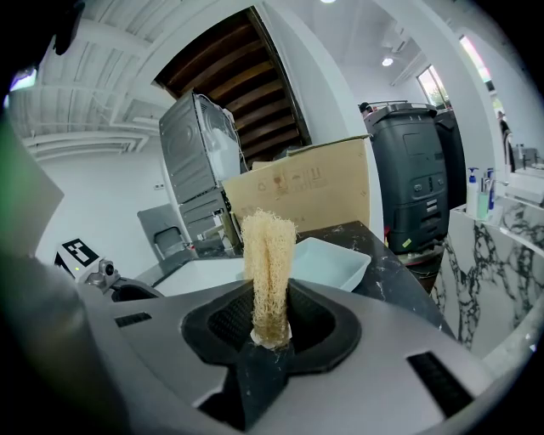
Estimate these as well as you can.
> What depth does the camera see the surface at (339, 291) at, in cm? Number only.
7.1
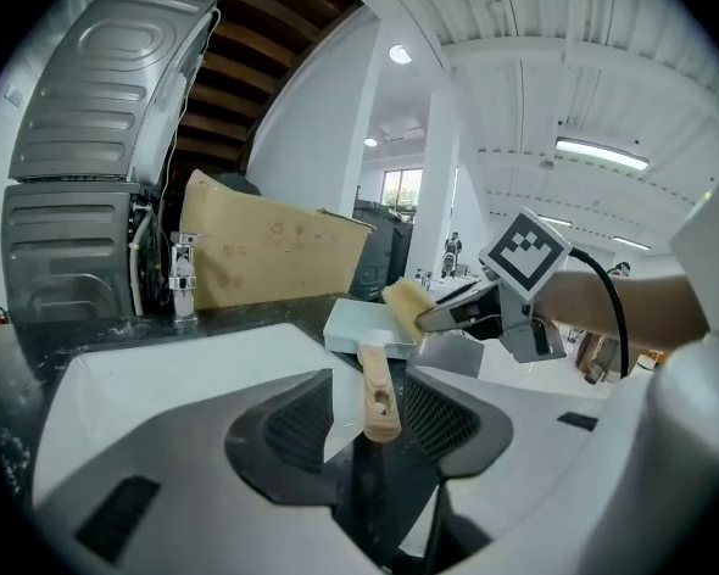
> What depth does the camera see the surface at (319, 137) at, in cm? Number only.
92.0
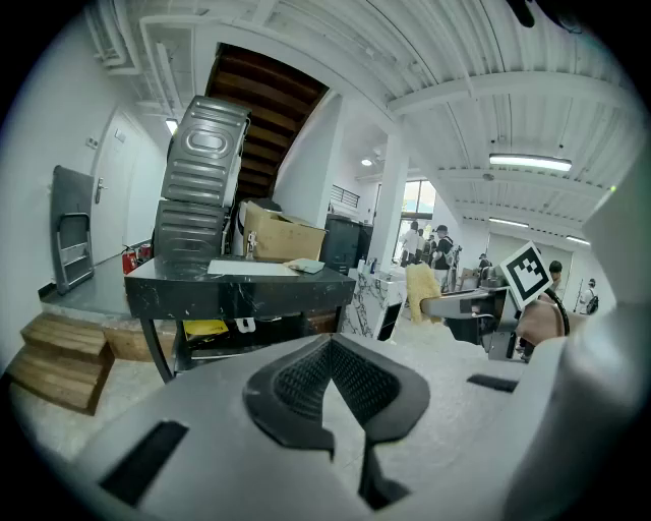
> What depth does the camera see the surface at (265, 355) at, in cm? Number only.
7.4
